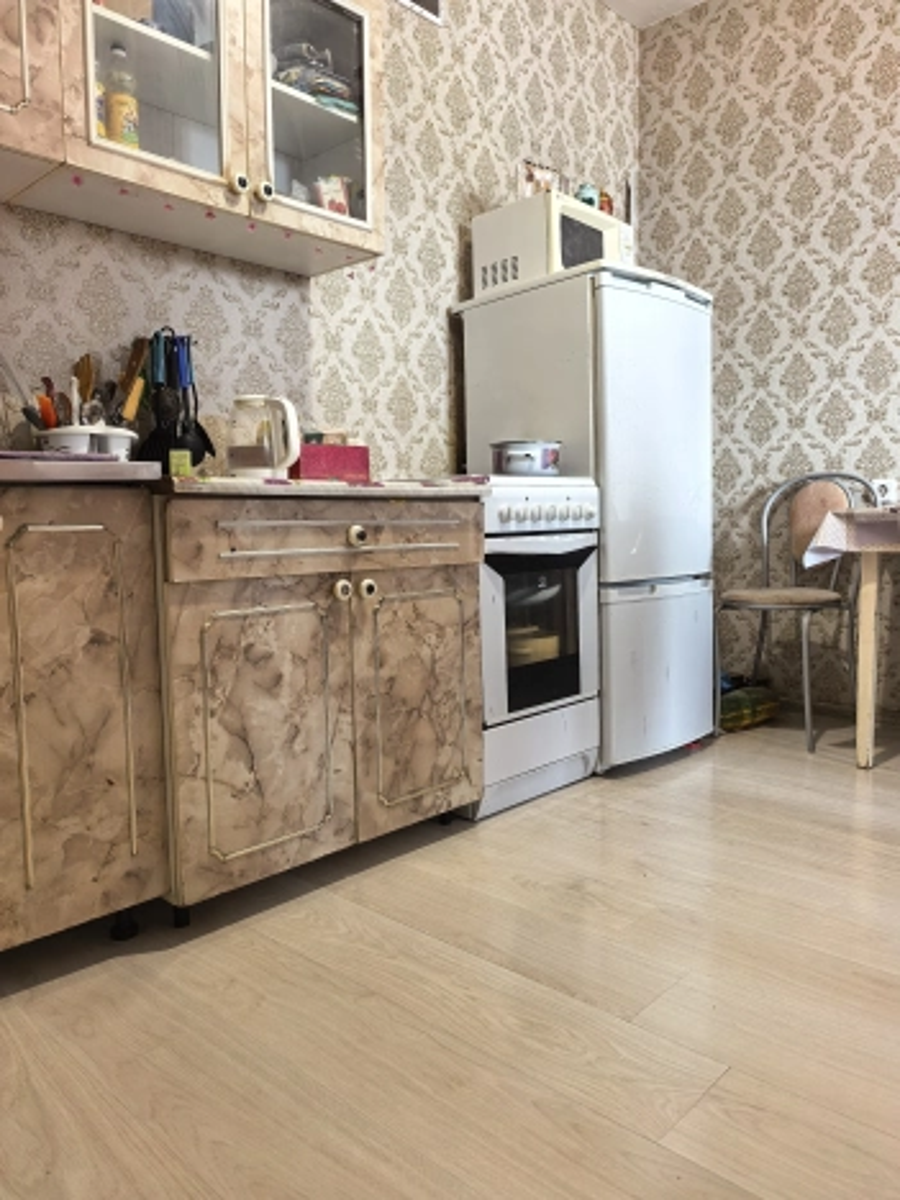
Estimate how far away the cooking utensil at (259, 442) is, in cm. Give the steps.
Edge pixels: (264, 395), (265, 478)
Physical size ≈ 19.2 cm
Size in pixels = √((265 - 264)² + (478 - 395)²) = 83 px
Focal length ≈ 830 px
Depth = focal length · physical size / size in pixels = 830 · 19.2 / 83 = 192.0 cm
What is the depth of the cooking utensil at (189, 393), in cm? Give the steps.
Edge pixels: (178, 336), (204, 458)
Physical size ≈ 28.9 cm
Size in pixels = √((204 - 178)² + (458 - 336)²) = 125 px
Depth = focal length · physical size / size in pixels = 830 · 28.9 / 125 = 191.9 cm
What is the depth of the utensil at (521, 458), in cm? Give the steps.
Edge pixels: (491, 457), (560, 457)
Physical size ≈ 20.1 cm
Size in pixels = 560 - 491 = 69 px
Depth = focal length · physical size / size in pixels = 830 · 20.1 / 69 = 241.8 cm
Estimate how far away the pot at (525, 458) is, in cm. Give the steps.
Edge pixels: (491, 458), (560, 458)
Physical size ≈ 20.0 cm
Size in pixels = 560 - 491 = 69 px
Depth = focal length · physical size / size in pixels = 830 · 20.0 / 69 = 240.6 cm
